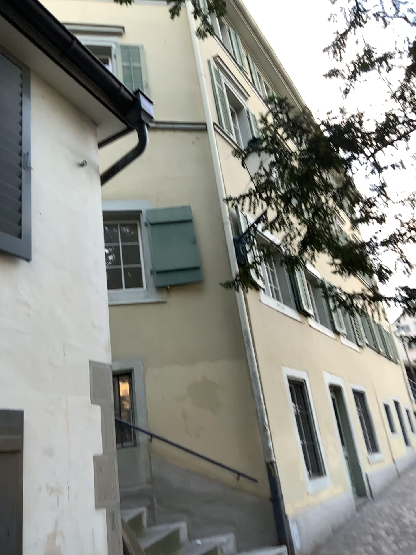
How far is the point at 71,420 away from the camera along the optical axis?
2.92 meters

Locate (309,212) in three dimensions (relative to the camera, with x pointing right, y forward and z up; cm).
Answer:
(68, 310, 42)

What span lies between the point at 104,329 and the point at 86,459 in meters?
0.92

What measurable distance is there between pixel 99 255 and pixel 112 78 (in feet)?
5.23

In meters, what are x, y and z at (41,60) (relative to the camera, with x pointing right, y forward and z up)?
(-1.30, 3.59, 1.67)

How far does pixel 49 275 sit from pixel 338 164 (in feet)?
6.88

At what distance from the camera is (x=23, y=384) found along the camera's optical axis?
2684 mm

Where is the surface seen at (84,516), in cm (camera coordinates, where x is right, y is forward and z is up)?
(-74, 278, -144)

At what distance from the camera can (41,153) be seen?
346 cm

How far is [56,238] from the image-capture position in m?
3.34

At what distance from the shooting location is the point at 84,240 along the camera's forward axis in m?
3.62

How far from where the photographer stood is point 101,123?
427 cm

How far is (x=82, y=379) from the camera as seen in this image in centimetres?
312

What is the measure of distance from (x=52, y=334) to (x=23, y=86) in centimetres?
185

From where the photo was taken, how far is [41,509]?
2520 millimetres

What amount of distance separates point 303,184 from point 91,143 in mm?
2080

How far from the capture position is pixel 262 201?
3.02 m
